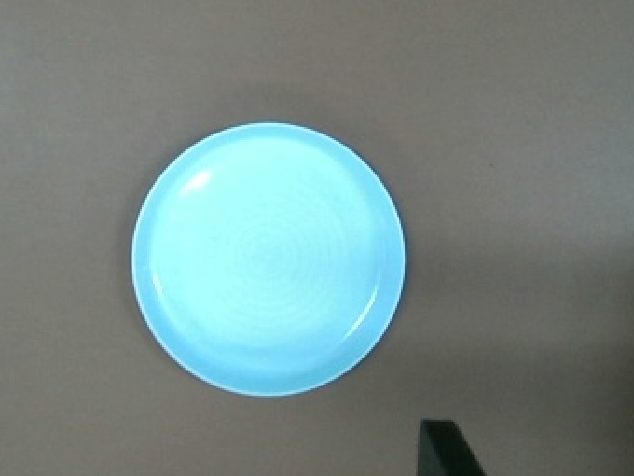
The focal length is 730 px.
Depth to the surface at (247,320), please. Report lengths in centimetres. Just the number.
50.6
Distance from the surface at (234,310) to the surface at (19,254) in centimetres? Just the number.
15.6
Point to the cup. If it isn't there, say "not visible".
not visible
